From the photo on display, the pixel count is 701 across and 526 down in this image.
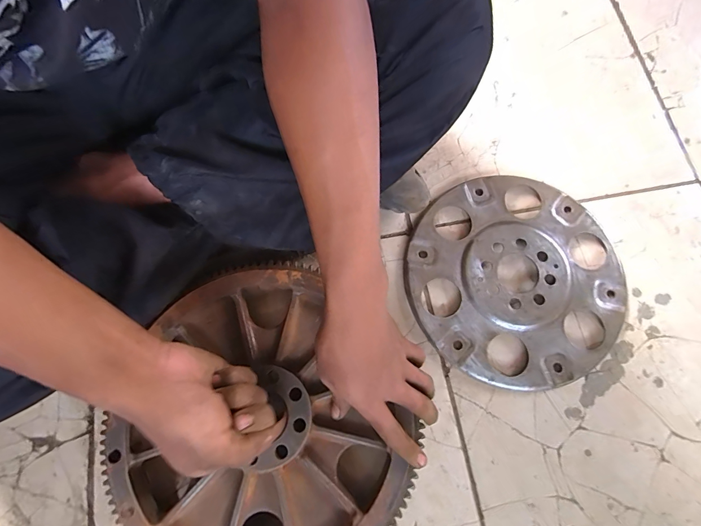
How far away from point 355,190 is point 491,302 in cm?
24.5

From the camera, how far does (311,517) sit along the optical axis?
33.2 cm

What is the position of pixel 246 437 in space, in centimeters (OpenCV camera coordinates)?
(-8.3, 14.1, 27.8)

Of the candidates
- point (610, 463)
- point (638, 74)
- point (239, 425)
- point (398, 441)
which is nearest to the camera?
point (239, 425)

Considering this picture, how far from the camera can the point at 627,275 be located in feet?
1.413

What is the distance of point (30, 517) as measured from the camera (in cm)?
36.5

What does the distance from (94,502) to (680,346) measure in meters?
0.682

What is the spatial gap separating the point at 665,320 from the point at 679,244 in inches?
4.25

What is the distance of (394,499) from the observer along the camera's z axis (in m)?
0.329

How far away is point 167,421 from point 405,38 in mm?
337

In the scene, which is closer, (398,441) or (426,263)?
(398,441)

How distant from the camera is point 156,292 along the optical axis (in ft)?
1.159

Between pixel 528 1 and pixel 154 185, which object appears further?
pixel 528 1

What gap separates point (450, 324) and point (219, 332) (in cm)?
26.2

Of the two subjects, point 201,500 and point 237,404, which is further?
point 201,500

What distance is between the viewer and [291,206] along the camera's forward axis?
35.4 cm

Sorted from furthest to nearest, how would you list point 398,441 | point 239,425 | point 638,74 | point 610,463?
point 638,74 → point 610,463 → point 398,441 → point 239,425

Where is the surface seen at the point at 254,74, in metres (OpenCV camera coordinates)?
(-0.083, -0.162, 0.297)

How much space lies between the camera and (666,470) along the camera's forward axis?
37.1 centimetres

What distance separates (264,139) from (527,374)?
1.235 feet

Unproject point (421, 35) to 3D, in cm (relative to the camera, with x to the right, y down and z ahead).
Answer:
(5.6, -17.9, 27.2)

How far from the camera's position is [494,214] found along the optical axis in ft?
1.462

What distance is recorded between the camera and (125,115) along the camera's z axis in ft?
1.296
